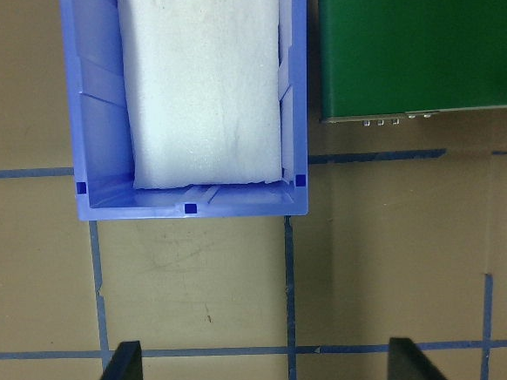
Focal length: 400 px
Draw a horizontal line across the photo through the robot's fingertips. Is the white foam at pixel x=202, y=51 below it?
no
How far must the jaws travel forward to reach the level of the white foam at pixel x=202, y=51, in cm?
29.4 cm
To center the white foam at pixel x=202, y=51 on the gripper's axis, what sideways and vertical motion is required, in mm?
left 45 mm, then up 189 mm
